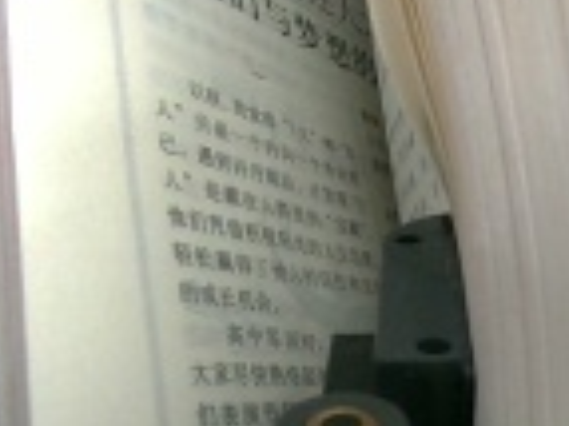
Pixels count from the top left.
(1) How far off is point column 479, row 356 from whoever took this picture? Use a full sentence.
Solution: Point column 479, row 356 appears at a camera distance of 0.076 m.
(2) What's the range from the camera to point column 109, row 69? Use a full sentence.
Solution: The estimated depth of point column 109, row 69 from the camera is 0.097 m.
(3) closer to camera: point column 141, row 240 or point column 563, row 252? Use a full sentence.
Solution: Comparing point column 141, row 240 and point column 563, row 252, the smaller distance from the camera belongs to point column 563, row 252.
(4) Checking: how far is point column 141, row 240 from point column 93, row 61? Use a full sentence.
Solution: From point column 141, row 240 to point column 93, row 61 it is 0.020 m.
